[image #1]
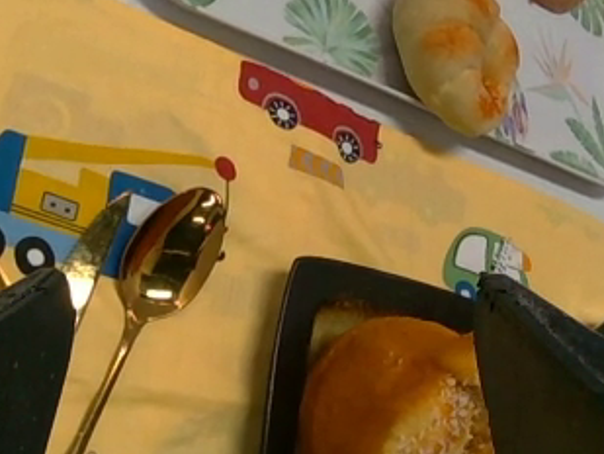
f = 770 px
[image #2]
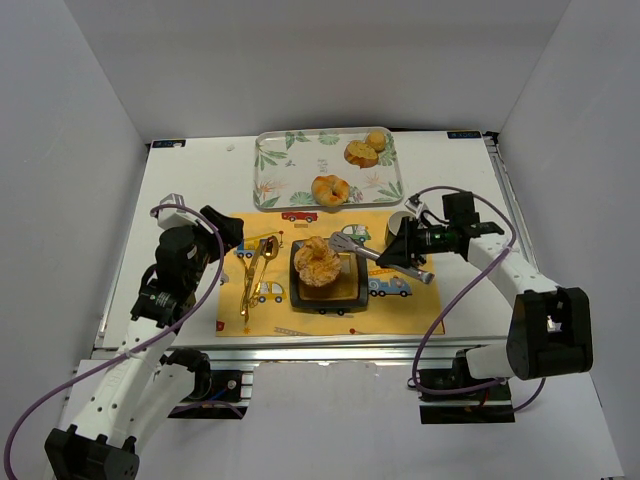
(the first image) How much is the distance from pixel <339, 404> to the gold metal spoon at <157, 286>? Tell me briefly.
The distance is about 10.2 cm.

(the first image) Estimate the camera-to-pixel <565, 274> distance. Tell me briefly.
About 55.2 cm.

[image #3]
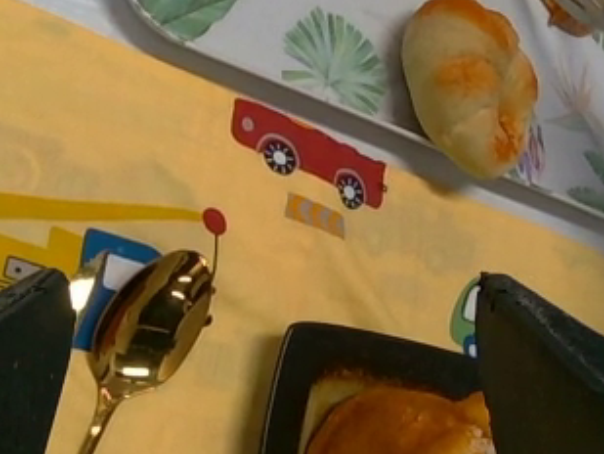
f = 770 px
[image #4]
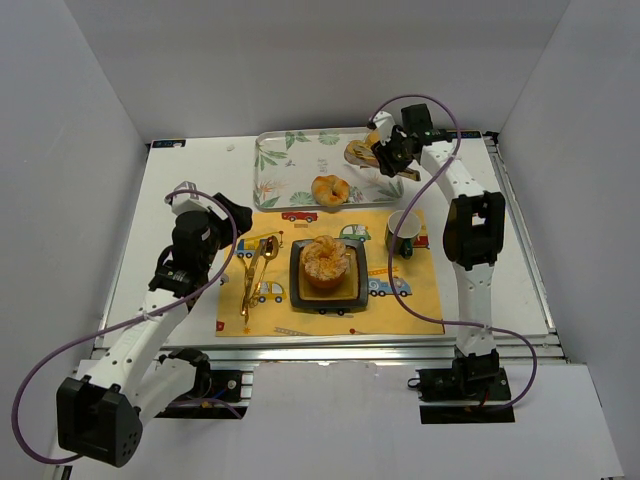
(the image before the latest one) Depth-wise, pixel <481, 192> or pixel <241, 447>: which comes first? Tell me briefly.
It's pixel <241, 447>.

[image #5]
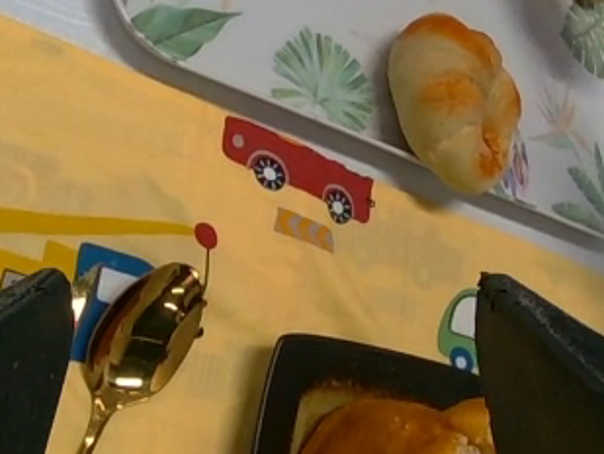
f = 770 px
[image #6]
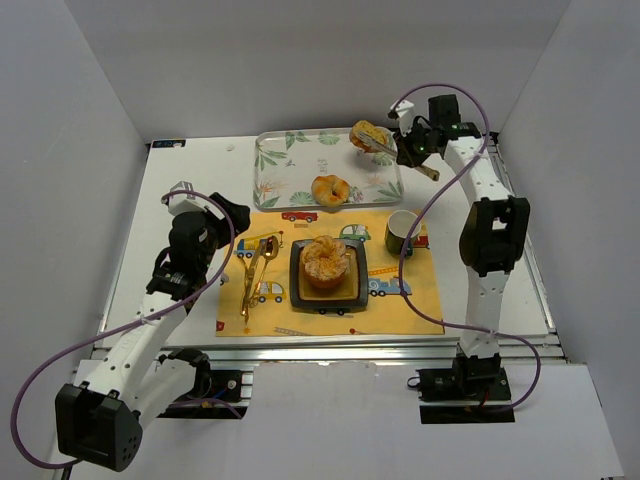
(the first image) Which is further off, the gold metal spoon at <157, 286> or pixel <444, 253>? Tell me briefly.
Pixel <444, 253> is deeper.

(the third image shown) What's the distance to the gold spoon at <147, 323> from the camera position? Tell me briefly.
It's about 30.4 cm away.

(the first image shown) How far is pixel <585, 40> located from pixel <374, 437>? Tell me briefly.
About 43.3 cm, straight-line.

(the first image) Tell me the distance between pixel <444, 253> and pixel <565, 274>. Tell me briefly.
My estimate is 12.3 cm.

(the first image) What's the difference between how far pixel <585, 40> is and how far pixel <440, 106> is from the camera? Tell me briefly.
About 16.8 cm.

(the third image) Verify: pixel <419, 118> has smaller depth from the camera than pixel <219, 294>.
no

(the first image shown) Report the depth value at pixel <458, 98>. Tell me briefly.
Estimated at 45.4 cm.

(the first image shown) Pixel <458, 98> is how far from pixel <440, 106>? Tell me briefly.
About 1.2 cm apart.

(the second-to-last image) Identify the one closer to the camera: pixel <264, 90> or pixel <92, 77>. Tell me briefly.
I'd say pixel <92, 77>.

